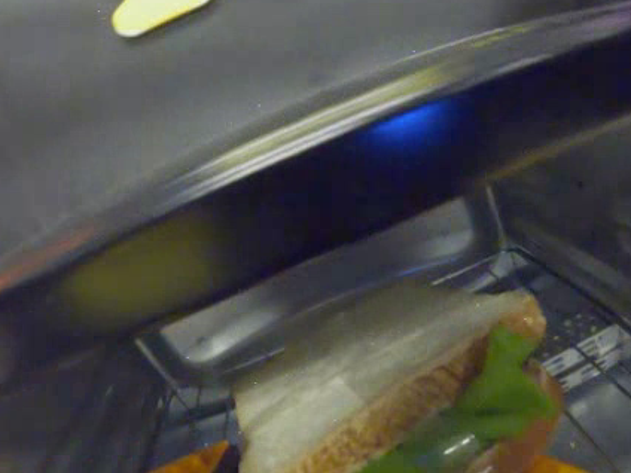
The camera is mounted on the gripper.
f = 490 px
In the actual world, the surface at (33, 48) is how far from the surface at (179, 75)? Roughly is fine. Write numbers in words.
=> Eighteen centimetres.
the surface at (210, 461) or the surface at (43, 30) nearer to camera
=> The surface at (210, 461).
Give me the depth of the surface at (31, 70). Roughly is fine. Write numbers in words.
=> Forty-four centimetres.
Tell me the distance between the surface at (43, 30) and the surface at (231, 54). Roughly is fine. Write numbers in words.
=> Twenty-three centimetres.
